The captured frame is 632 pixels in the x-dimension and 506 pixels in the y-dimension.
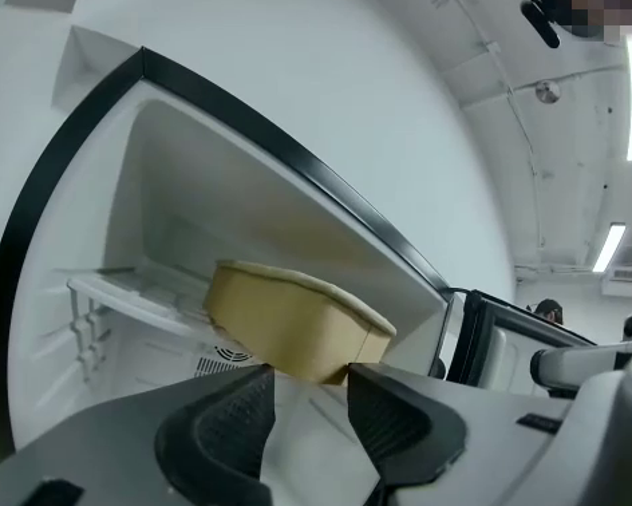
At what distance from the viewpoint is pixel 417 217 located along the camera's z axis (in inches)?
28.13

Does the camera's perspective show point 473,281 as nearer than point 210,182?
No

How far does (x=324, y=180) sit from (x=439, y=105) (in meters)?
1.49

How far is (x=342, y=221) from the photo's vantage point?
0.462ft

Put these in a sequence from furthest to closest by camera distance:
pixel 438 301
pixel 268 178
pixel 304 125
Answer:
pixel 304 125
pixel 438 301
pixel 268 178

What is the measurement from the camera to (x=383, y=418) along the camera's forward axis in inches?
2.35

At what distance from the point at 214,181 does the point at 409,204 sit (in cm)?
69.6

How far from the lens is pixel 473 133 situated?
144.9 centimetres

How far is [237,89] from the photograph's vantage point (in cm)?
35.4

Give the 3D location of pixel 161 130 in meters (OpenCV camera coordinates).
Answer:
(-0.089, -0.073, 0.090)

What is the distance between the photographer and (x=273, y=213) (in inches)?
6.33

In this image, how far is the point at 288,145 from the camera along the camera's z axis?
0.12 meters

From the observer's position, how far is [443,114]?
1.04m

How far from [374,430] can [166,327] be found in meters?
0.12

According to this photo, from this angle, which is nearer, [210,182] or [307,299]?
[307,299]

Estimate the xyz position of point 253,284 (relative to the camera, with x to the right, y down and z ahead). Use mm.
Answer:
(-37, 18, 114)

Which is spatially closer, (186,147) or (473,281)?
(186,147)

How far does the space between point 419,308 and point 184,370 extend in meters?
0.34

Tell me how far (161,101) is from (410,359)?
1.148 ft

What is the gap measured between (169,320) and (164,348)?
0.18m

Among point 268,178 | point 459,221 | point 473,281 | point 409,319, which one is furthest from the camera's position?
point 473,281

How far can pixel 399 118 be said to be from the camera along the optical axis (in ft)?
2.30

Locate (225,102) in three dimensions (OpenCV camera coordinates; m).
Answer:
(-0.051, -0.087, 0.095)
